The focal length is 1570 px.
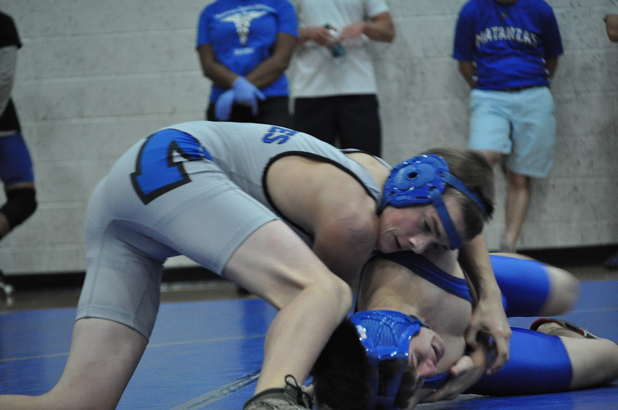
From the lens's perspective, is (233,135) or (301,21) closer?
(233,135)

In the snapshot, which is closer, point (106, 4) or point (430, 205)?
point (430, 205)

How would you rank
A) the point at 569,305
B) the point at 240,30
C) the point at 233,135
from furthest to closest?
the point at 240,30 > the point at 569,305 > the point at 233,135

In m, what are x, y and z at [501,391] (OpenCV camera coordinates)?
(0.58, 0.55, 4.67)

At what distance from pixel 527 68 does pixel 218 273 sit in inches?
279

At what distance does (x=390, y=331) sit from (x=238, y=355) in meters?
2.41

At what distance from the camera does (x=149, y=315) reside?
4.44 m

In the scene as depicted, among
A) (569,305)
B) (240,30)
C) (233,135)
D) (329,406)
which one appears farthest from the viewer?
(240,30)

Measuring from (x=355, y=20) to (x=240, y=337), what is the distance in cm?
420

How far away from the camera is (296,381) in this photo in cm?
327

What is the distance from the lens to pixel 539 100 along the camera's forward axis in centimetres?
1069

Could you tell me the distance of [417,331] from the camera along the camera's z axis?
3.84 meters

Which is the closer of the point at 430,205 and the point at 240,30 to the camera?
the point at 430,205

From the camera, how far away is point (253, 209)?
3.73 meters

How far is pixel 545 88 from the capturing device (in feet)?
35.4

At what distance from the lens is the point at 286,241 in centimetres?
361

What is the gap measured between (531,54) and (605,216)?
1850 millimetres

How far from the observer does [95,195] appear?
4.40 meters

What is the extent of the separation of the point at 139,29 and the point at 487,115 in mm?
3066

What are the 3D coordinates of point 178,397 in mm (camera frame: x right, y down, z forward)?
(-397, 589, 4786)

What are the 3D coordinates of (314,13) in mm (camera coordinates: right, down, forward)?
(40, -1286, 10544)

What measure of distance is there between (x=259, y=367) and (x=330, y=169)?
1772 millimetres

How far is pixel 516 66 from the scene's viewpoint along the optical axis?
10590 millimetres
